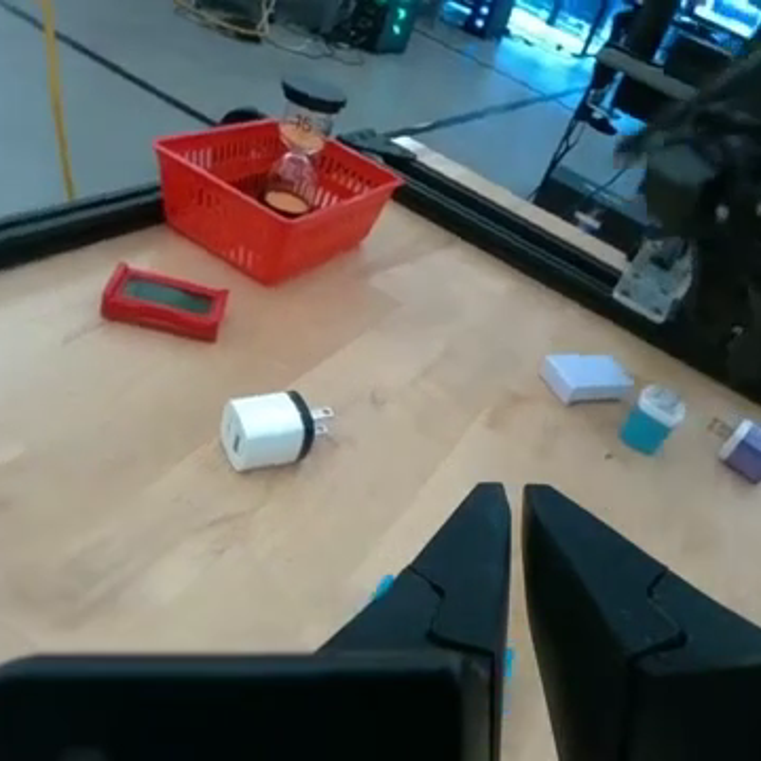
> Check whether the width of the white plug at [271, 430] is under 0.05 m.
Yes
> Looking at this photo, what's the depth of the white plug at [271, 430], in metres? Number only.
0.308
